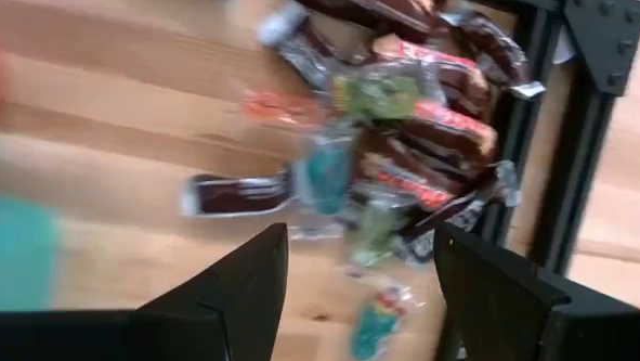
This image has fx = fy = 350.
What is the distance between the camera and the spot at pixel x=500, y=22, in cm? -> around 22.1 centimetres
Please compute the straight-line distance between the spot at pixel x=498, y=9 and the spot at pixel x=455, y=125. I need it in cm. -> around 8.6 centimetres
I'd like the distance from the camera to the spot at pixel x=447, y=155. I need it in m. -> around 0.210 metres
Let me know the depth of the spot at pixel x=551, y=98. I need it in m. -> around 0.235 metres
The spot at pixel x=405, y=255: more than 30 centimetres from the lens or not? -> no
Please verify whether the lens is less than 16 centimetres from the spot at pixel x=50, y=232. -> no
